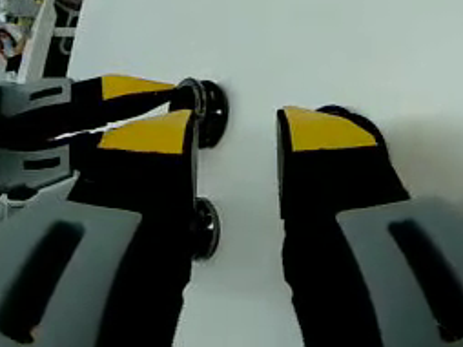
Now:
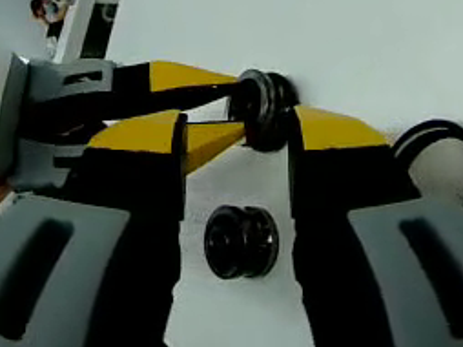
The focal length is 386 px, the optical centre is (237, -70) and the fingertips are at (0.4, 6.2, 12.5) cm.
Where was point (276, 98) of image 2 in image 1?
[208, 101]
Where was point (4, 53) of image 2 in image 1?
out of view
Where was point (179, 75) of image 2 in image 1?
[126, 85]
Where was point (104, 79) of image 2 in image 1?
[64, 93]
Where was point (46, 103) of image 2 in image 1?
[15, 117]
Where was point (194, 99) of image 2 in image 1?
[142, 103]
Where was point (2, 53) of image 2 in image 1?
out of view
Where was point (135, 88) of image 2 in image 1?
[91, 98]
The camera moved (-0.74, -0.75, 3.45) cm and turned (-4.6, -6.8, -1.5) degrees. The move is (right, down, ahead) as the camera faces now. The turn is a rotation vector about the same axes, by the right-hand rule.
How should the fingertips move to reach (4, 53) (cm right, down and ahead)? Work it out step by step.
Same point in image 1: out of view, so can't triangulate
Depth by eye ≈ 18.1 cm
Right of the camera ≈ -13.1 cm
Down from the camera ≈ 6.9 cm
From the fingertips = (right, down, depth) - fingertips = (-13.1, 6.9, 18.1) - (0.4, 6.2, 12.5) = (-13.5, 0.7, 5.6) cm
Would the fingertips close on that exact spot? no
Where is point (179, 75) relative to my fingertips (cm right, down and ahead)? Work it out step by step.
Same point in image 1: (126, 85)
Lens distortion: too large to triangulate
Depth by eye ≈ 19.2 cm
Right of the camera ≈ -3.0 cm
Down from the camera ≈ 7.6 cm
From the fingertips = (right, down, depth) - fingertips = (-3.0, 7.6, 19.2) - (0.4, 6.2, 12.5) = (-3.4, 1.4, 6.7) cm
Would the fingertips close on that exact spot? no
